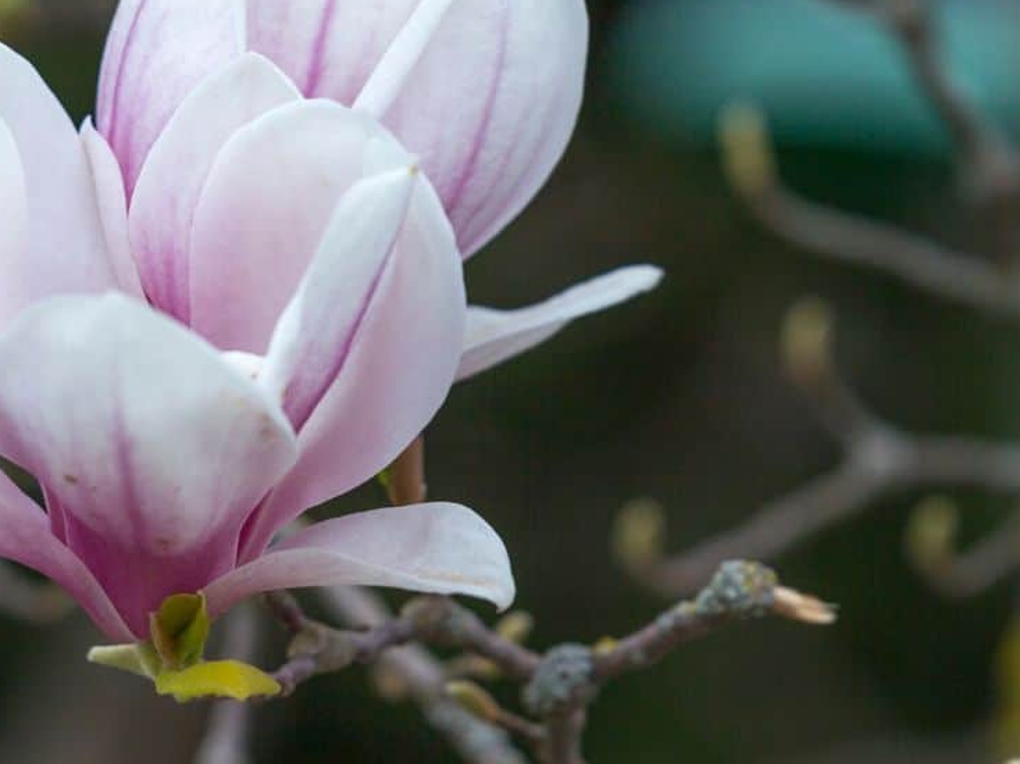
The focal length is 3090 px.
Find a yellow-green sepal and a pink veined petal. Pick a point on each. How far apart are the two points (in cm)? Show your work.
Yellow-green sepal: pixel (185, 656), depth ~ 49.0 cm
Pink veined petal: pixel (380, 374), depth ~ 48.1 cm
Difference in the image plane ~ 5.5 cm
Depth difference = 49.0 - 48.1 = 0.9 cm
Distance = sqrt(difference in the image plane**2 + depth difference**2) = sqrt(5.5**2 + 0.9**2) = 5.6 cm
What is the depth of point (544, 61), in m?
0.501
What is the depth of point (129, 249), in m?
0.505
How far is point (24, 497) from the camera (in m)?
0.488
